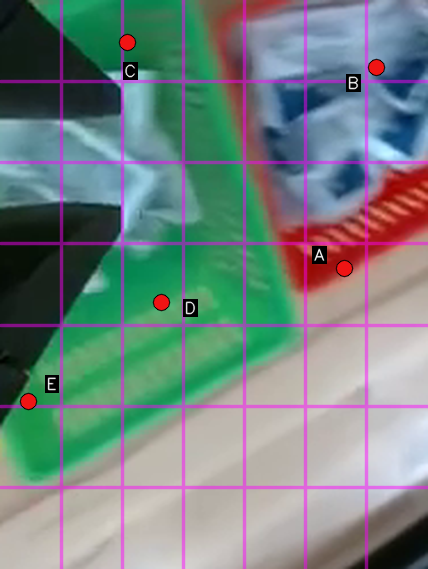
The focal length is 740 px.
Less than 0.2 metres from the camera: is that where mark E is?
no
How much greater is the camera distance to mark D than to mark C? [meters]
0.047
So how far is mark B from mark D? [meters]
0.134
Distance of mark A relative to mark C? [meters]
0.123
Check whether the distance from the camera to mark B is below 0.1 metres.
no
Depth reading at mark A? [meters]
0.300
